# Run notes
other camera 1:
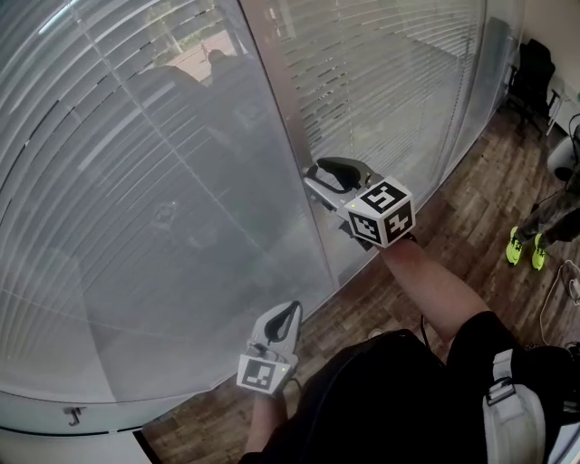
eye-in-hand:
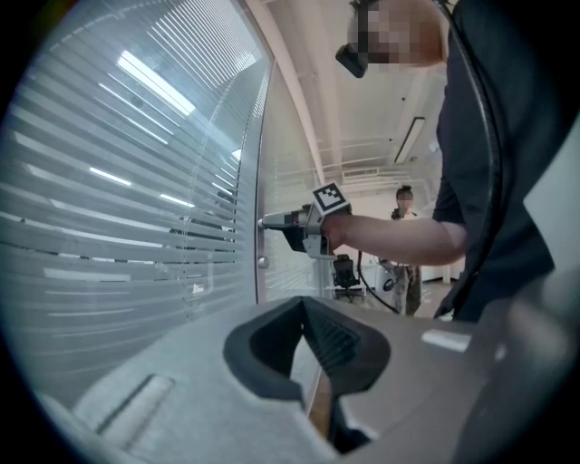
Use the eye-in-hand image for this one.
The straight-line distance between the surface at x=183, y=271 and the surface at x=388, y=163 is 153.4 inches.
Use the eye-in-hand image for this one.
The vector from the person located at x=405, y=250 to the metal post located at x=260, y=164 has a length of 16.3 inches.
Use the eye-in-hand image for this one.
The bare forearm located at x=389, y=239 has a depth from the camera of 9.2 inches.
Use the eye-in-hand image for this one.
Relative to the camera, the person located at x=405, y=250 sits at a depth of 8.8 inches.
